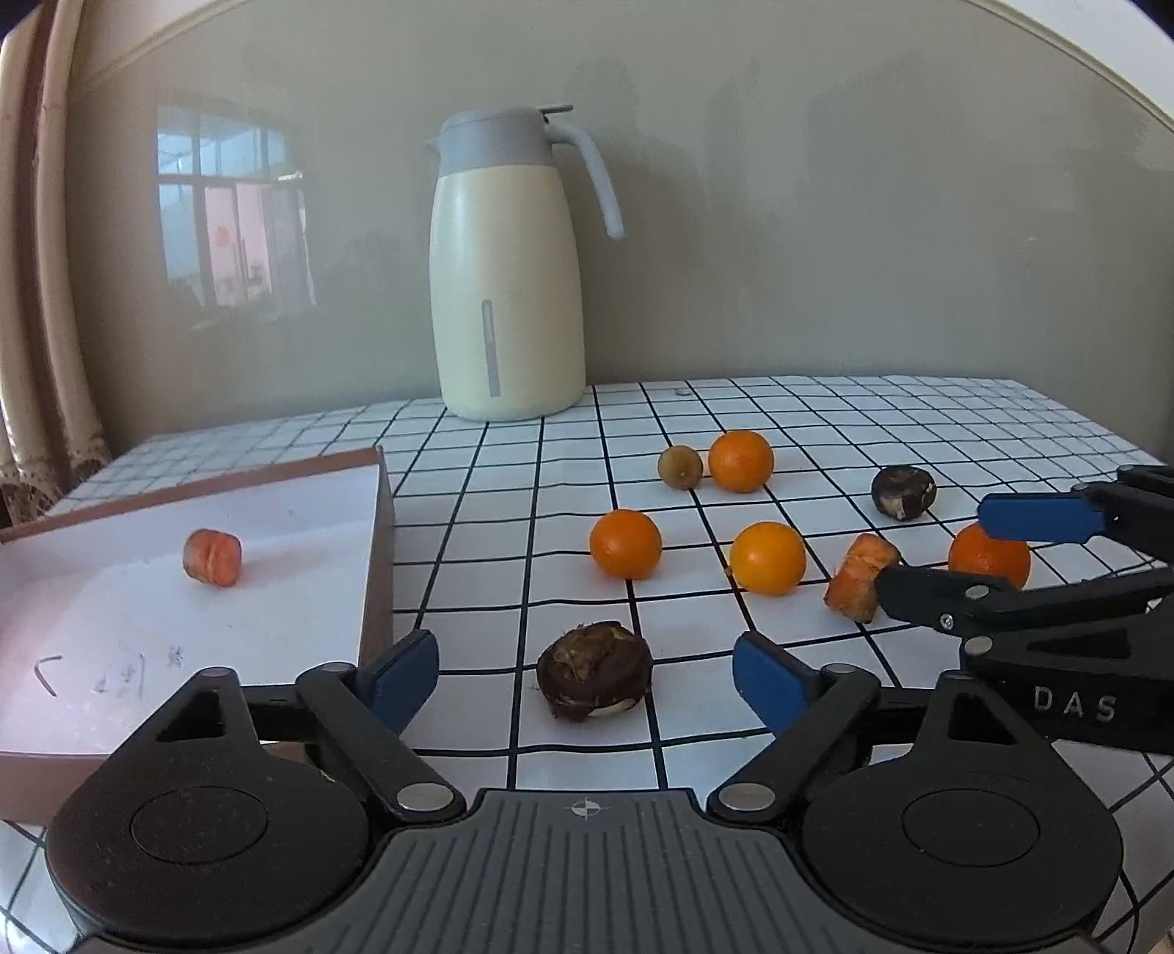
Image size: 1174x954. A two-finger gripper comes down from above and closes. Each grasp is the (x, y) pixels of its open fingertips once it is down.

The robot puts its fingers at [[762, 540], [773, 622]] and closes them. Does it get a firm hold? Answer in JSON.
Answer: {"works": true}

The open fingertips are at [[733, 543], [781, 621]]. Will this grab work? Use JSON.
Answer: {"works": true}

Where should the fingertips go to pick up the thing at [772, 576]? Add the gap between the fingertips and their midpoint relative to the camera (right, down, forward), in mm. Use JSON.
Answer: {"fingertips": [[688, 586], [840, 571]], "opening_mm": 74, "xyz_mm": [81, 32, 235]}

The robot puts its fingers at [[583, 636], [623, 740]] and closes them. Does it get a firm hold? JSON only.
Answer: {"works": true}

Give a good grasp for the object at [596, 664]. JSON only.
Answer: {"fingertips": [[567, 624], [631, 761]]}

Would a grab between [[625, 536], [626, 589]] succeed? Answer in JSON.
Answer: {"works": true}

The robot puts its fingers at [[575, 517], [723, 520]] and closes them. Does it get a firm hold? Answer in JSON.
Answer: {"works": false, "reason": "misses"}

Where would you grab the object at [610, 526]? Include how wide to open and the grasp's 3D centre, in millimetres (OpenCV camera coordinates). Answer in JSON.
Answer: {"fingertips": [[541, 562], [709, 555]], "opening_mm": 80, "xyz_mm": [19, 25, 257]}

